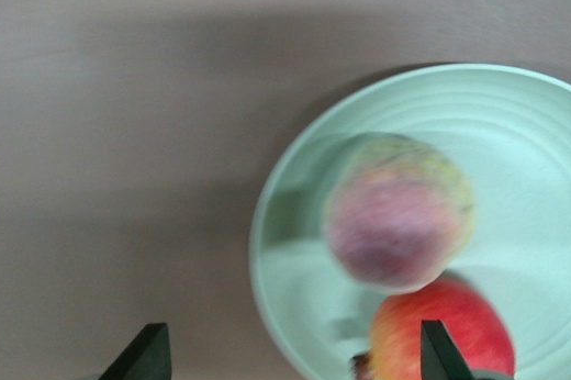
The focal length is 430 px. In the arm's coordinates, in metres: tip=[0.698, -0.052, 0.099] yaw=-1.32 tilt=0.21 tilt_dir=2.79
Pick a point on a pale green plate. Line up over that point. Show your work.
Pale green plate: pixel (568, 249)
Going straight down, the gripper lands at: (323, 225)
Offset right in the picture ≈ 0.144 m
Offset up in the picture ≈ -0.012 m
Picture right, in the arm's axes = (cos(yaw), sin(yaw)) = (cos(-1.32), sin(-1.32)) = (0.248, -0.969)
Picture up, in the arm's axes = (-sin(yaw), cos(yaw)) = (0.969, 0.248)
Move = offset right * picture right + offset up * picture up = 0.144 * (0.248, -0.969) + (-0.012) * (0.969, 0.248) = (0.024, -0.143) m
Target = tip + move = (0.698, -0.052) + (0.024, -0.143) = (0.722, -0.195) m
Length of the move = sqrt(0.024^2 + (-0.143)^2) = 0.145 m
Lined up already (within 0.02 m)? 0.145 >= 0.02, so no
